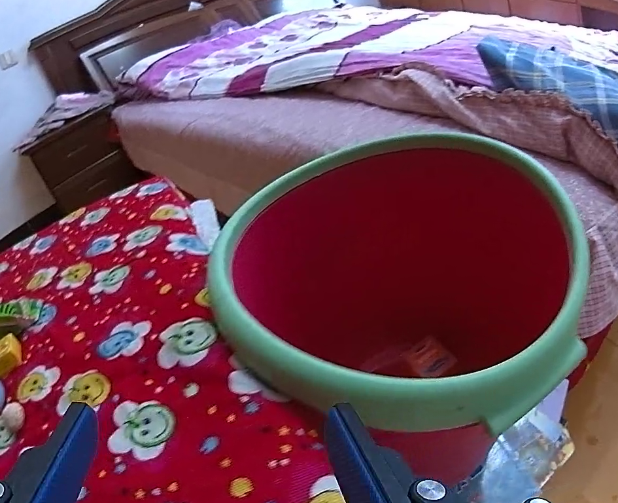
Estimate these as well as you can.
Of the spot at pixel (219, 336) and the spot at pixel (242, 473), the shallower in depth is the spot at pixel (242, 473).
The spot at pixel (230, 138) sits 37.2 inches from the camera.
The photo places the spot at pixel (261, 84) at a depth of 42.6 inches.
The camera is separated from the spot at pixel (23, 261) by 14.9 inches.
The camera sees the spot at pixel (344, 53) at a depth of 35.2 inches.
